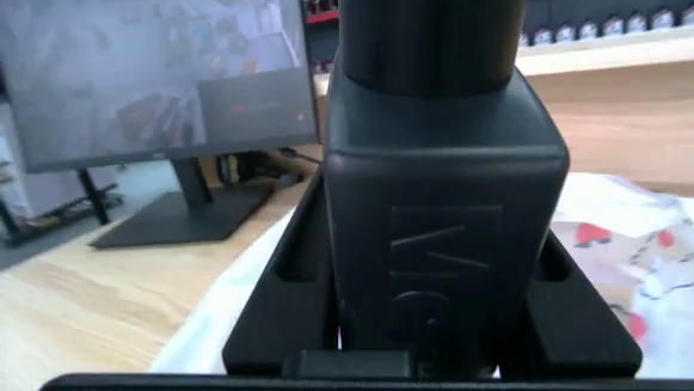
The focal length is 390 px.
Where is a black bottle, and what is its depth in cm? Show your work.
Location: (447, 158)
Opposite edges: (324, 171), (565, 174)
Size in the image = √((565 - 324)² + (174 - 171)²) = 241 px
Physical size ≈ 3.5 cm
Distance = focal length · physical size / size in the image = 390 · 3.5 / 241 = 5.7 cm
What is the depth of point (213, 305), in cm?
16.2
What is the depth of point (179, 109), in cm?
53.7
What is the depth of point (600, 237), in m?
0.29
